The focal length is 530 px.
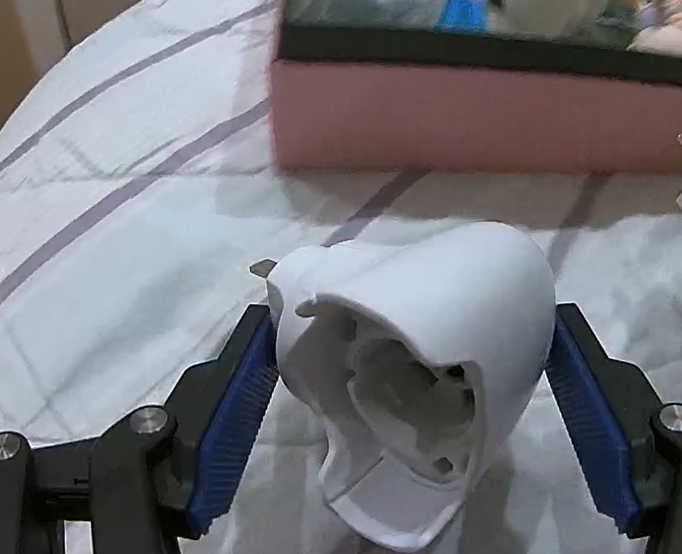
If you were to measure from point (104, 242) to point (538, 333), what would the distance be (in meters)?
0.137

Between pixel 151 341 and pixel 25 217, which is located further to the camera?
pixel 25 217

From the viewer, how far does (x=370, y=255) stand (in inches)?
4.31

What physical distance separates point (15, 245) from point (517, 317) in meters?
0.163

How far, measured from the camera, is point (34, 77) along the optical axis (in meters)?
0.906

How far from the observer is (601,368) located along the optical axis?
3.57 inches

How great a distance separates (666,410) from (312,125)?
14.1cm

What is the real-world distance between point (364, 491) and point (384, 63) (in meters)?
0.123

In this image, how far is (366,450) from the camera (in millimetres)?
117

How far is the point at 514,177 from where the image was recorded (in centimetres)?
19.4

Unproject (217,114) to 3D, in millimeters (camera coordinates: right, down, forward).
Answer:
(-51, -64, 204)

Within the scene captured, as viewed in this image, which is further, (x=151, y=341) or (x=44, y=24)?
(x=44, y=24)

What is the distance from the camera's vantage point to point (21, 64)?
875 millimetres

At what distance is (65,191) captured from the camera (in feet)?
0.582

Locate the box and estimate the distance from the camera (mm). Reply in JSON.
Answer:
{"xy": [506, 119], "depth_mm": 174}

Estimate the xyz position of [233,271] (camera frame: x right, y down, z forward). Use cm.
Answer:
(-3.4, -0.1, 16.4)

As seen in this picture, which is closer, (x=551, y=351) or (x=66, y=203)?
(x=551, y=351)

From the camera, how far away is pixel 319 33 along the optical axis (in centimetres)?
14.9
